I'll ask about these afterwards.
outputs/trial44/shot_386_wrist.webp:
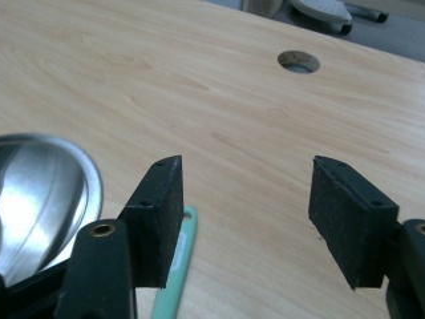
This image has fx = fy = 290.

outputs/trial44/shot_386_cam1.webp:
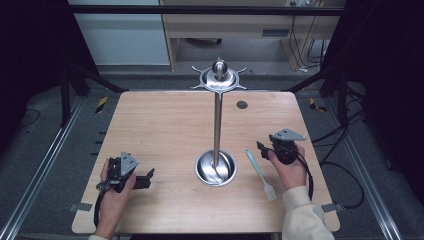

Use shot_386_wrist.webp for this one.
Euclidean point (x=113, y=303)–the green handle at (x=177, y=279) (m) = 0.129
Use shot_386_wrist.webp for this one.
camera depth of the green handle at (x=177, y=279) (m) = 0.168
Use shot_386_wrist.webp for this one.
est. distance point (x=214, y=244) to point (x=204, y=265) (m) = 0.015
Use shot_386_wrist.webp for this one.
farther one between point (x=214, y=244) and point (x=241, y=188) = point (x=241, y=188)
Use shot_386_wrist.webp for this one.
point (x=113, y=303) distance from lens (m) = 0.048
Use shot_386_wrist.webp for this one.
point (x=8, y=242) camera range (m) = 0.182
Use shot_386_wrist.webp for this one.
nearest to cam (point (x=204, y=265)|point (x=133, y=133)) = point (x=204, y=265)
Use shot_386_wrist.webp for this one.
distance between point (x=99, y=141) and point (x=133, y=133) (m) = 0.028
